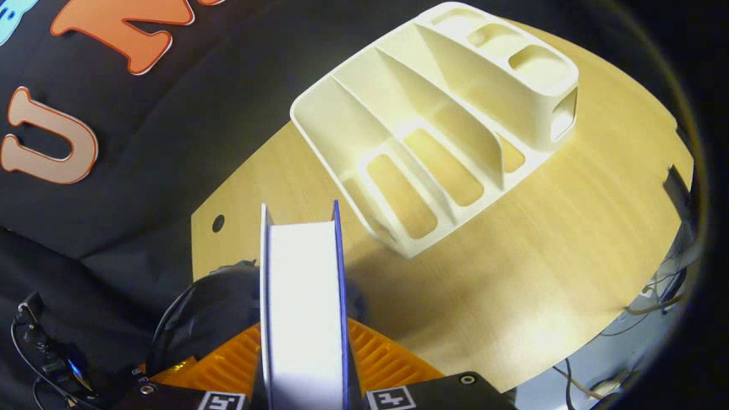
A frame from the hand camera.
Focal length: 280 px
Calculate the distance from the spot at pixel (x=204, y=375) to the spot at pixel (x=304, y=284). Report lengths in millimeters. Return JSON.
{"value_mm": 64}
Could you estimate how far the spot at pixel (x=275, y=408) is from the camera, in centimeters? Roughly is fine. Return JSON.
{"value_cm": 8}
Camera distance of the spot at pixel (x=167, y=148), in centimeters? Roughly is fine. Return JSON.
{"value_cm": 52}
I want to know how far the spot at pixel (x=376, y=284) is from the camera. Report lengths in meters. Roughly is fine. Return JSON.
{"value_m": 0.38}
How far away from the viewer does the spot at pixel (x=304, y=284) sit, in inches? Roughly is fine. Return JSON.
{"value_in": 4}
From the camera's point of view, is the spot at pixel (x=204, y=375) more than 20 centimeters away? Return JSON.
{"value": false}
